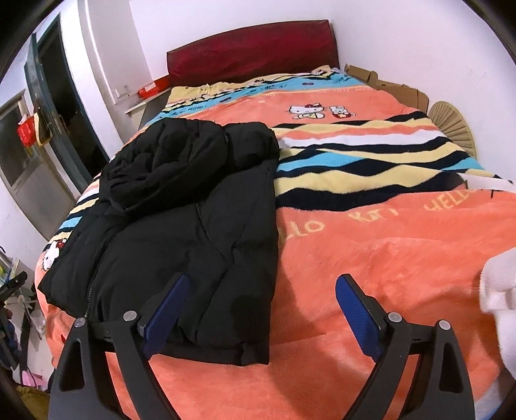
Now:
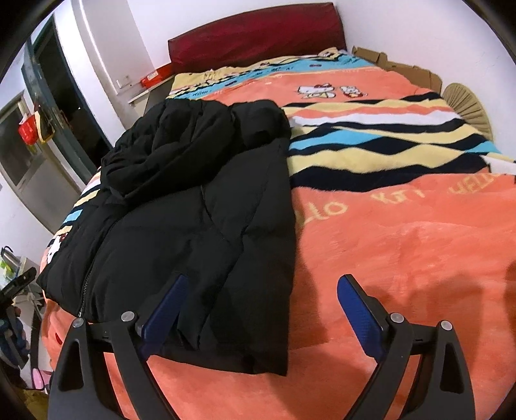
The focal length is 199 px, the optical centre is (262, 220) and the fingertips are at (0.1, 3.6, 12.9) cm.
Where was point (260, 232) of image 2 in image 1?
[249, 246]
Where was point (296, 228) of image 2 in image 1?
[278, 243]
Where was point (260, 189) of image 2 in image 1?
[249, 208]
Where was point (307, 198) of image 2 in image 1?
[289, 217]
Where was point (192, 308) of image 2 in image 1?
[190, 309]
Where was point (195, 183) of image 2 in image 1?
[191, 200]
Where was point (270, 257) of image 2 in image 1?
[255, 267]
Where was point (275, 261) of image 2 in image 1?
[262, 271]
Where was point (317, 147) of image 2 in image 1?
[302, 169]
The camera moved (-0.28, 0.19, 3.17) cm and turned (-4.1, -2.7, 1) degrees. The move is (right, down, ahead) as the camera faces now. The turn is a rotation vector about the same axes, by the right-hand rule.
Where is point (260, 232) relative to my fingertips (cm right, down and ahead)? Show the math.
Same point in image 1: (249, 246)
Lens distortion: small
Corrected for the turn = (249, 246) rotated by (4.1, 2.7, -1) degrees = (259, 232)
Shift in x = 259 - 260 = -1 px, too small to triangulate
Depth by eye ~ 15.5 cm
Right of the camera = (x - centre x) * depth / focal length = (260 - 262) * 15.5 / 199 = -0.2 cm
Down from the camera = (y - centre y) * depth / focal length = (232 - 220) * 15.5 / 199 = 0.9 cm
From the fingertips = (right, down, depth) - fingertips = (-0.2, 0.9, 15.5) - (0.1, 3.6, 12.9) = (-0.3, -2.7, 2.6) cm
Between the fingers? no
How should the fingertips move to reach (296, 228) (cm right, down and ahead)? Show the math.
Same point in image 1: (278, 243)
Lens distortion: small
Corrected for the turn = (278, 243) rotated by (4.1, 2.7, -1) degrees = (288, 228)
Shift in x = 288 - 296 = -8 px, too small to triangulate
Depth by eye ~ 18.5 cm
Right of the camera = (x - centre x) * depth / focal length = (296 - 262) * 18.5 / 199 = 3.2 cm
Down from the camera = (y - centre y) * depth / focal length = (228 - 220) * 18.5 / 199 = 0.7 cm
From the fingertips = (right, down, depth) - fingertips = (3.2, 0.7, 18.5) - (0.1, 3.6, 12.9) = (3.1, -2.9, 5.6) cm
Between the fingers? no
